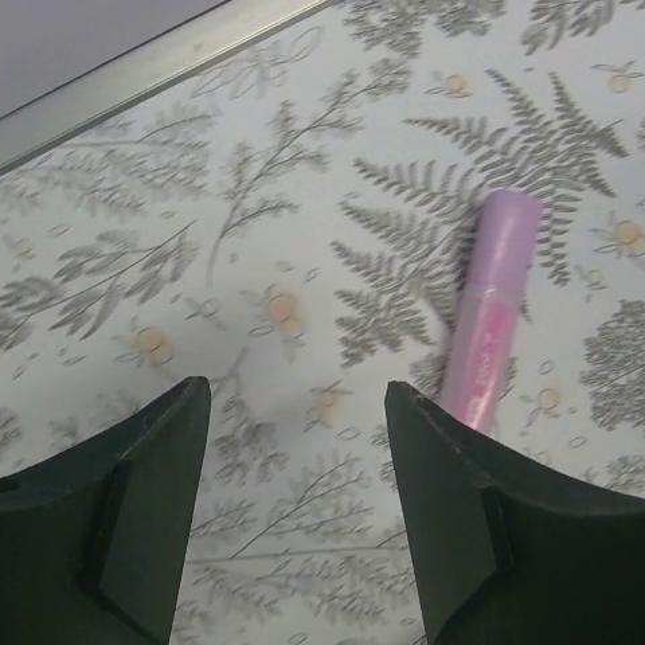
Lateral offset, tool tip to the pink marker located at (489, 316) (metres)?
Roughly 0.077 metres right for the pink marker located at (489, 316).
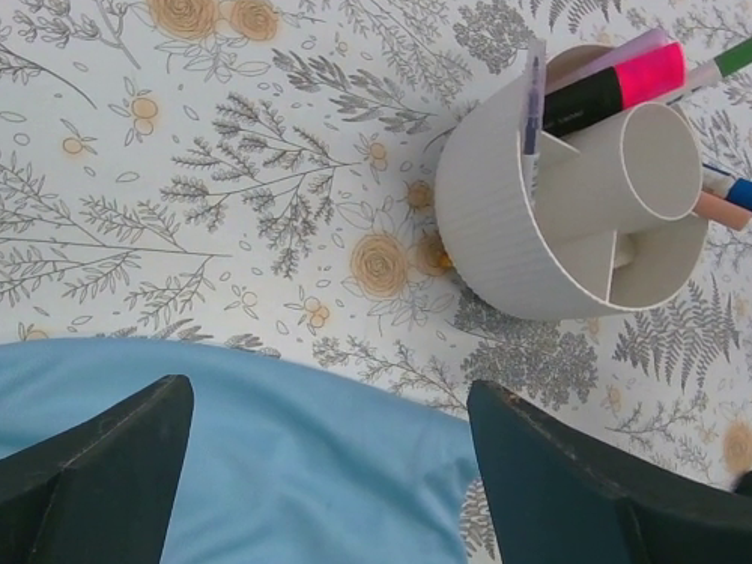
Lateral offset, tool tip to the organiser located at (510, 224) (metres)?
Roughly 0.090 metres right for the organiser located at (510, 224).
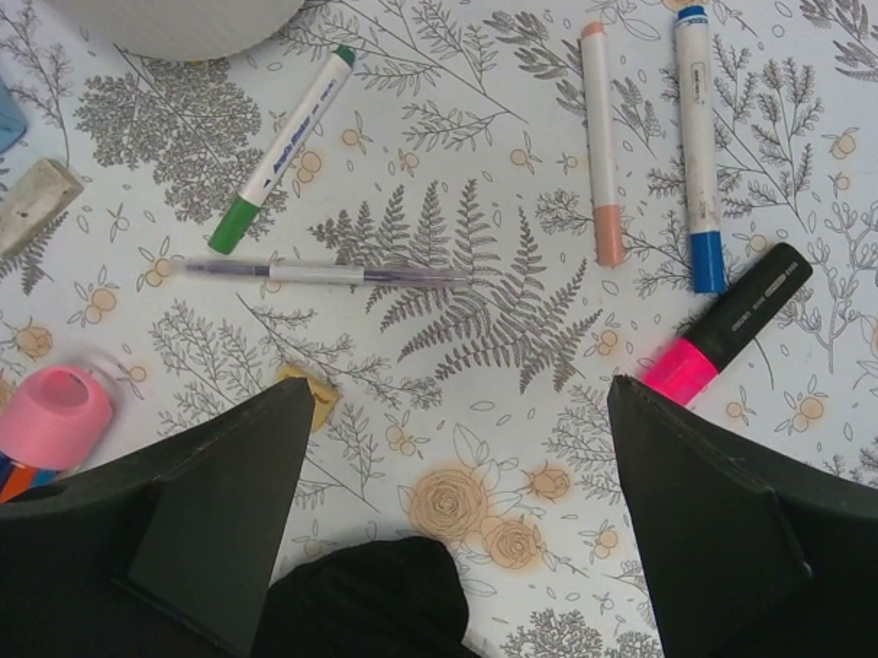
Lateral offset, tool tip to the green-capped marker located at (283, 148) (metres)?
Roughly 0.090 metres left for the green-capped marker located at (283, 148).
